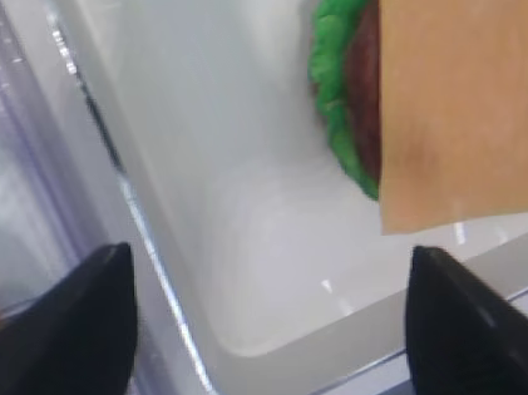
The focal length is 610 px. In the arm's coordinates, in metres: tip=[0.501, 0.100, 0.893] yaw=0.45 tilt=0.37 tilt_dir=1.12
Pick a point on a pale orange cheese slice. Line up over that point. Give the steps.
Pale orange cheese slice: at (497, 55)
Going straight down, the gripper lands at: (180, 161)
Offset right in the picture ≈ 0.096 m
Offset up in the picture ≈ 0.039 m
Picture right, in the arm's axes = (cos(yaw), sin(yaw)) = (cos(0.45), sin(0.45)) = (0.900, 0.435)
Picture up, in the arm's axes = (-sin(yaw), cos(yaw)) = (-0.435, 0.900)
Move = offset right * picture right + offset up * picture up = 0.096 * (0.900, 0.435) + 0.039 * (-0.435, 0.900) = (0.069, 0.077) m
Goal = tip + move = (0.501, 0.100) + (0.069, 0.077) = (0.570, 0.177) m
Length of the move = sqrt(0.069^2 + 0.077^2) = 0.103 m
Already lined up (within 0.02 m)? 0.103 >= 0.02, so no
